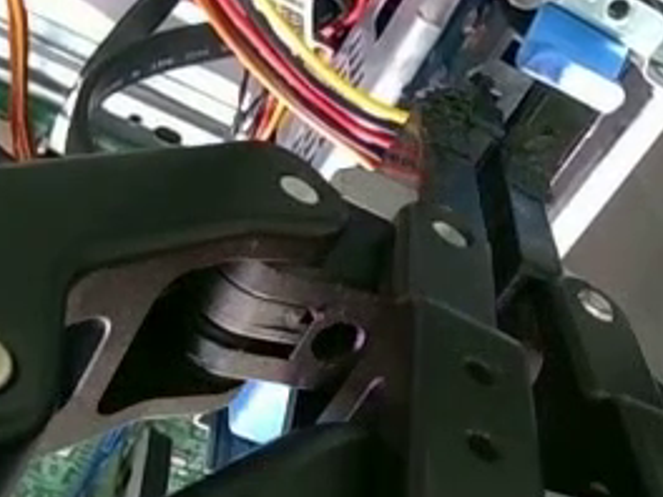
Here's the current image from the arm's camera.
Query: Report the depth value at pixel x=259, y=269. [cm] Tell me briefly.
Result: Approximately 11.0 centimetres.
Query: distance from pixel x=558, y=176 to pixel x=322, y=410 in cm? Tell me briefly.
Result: Roughly 7.2 centimetres in a straight line.
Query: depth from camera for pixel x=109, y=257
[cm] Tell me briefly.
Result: About 9.0 centimetres.
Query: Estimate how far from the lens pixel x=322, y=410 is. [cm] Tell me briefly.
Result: 11.8 centimetres, roughly.
